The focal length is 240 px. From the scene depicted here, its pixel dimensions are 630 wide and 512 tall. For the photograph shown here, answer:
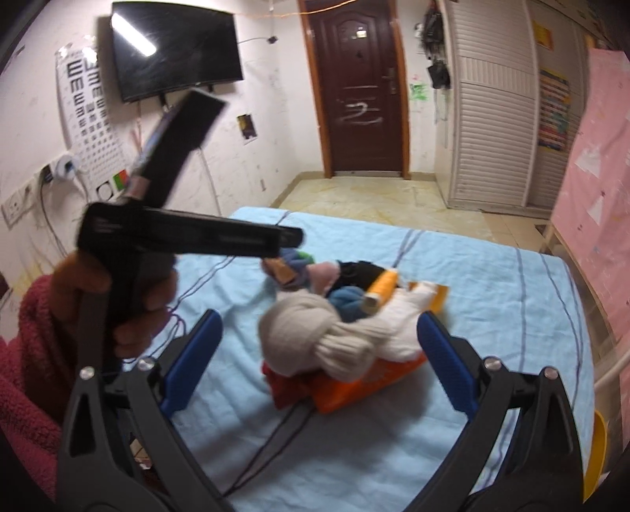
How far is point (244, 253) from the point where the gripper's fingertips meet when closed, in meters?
0.06

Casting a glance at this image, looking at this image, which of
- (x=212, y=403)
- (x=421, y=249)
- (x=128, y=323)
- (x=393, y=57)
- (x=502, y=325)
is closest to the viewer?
(x=128, y=323)

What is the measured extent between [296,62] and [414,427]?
258.6 cm

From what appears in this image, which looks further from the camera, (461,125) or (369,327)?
(461,125)

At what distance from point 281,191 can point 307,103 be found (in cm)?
94.1

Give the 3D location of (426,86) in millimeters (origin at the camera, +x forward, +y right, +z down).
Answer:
(1690, 979, -1471)

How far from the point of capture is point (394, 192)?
2107mm

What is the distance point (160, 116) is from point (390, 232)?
1151mm

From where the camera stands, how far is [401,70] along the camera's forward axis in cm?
166.6

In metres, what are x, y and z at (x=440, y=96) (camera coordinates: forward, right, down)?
(1.482, 0.974, -1.217)

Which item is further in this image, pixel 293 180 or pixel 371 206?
pixel 293 180

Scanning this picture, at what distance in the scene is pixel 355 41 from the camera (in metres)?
1.63

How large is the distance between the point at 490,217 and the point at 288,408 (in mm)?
2054

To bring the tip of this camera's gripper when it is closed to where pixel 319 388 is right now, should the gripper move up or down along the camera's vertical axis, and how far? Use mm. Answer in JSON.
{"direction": "down", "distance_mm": 60}

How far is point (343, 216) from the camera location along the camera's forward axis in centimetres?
187.0

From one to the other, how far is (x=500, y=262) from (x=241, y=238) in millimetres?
295

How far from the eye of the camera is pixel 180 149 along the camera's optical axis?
11.5 cm

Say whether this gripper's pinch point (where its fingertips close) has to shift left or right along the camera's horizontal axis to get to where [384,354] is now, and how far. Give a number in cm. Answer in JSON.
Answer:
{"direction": "right", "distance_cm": 4.2}

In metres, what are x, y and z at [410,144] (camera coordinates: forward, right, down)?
(2.112, 0.893, -1.021)

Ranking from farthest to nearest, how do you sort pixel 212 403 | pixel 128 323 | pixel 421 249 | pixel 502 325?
pixel 421 249 → pixel 502 325 → pixel 212 403 → pixel 128 323

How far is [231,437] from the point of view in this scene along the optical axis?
139 millimetres

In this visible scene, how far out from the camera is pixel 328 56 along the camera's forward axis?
1.77 meters

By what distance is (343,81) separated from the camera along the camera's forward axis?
1920 millimetres

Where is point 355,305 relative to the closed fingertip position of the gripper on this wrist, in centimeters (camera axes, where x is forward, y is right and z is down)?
(5.8, 2.8, 0.9)

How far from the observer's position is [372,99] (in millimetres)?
1964

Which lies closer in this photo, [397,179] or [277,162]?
[277,162]

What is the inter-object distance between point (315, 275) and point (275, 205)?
1928 mm
